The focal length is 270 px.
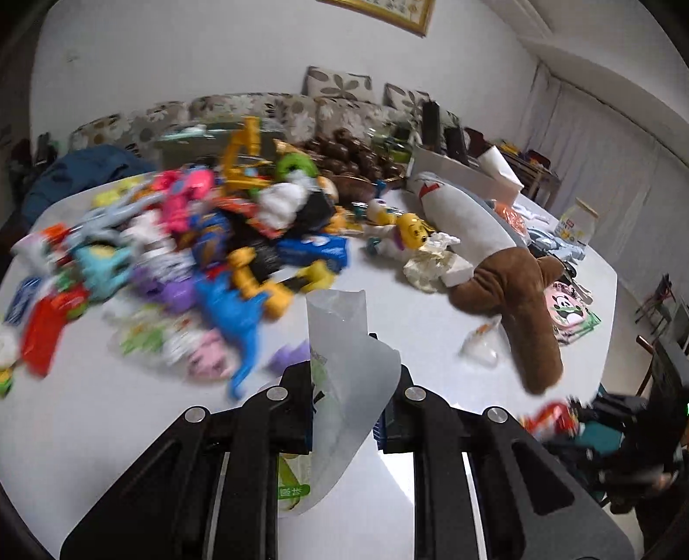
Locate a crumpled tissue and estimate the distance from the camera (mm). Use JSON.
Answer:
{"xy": [428, 263], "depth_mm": 304}

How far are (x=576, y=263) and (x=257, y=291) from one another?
2.318ft

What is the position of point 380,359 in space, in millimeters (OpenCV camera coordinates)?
(11, 25, 81)

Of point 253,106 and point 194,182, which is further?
point 253,106

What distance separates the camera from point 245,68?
1.153 meters

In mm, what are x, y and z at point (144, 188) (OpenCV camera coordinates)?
(-265, -121, 268)

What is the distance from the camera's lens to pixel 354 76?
152.1 cm

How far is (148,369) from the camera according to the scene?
0.169 m

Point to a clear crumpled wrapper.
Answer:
(481, 345)

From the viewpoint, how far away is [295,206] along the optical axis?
0.260 metres

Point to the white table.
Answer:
(128, 411)

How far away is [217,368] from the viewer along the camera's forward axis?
0.178m

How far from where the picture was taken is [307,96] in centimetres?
143.0

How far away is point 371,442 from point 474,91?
10.552ft

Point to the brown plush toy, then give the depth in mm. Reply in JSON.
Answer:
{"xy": [511, 293], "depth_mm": 276}

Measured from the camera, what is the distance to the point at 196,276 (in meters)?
0.216

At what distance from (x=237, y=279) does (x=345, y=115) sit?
172.2 cm

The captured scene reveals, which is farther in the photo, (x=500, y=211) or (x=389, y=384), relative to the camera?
(x=500, y=211)

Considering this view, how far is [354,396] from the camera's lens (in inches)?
3.06

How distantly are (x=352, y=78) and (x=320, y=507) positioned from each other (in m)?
2.101

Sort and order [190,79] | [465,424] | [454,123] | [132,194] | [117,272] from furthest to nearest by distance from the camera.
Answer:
1. [454,123]
2. [190,79]
3. [132,194]
4. [117,272]
5. [465,424]
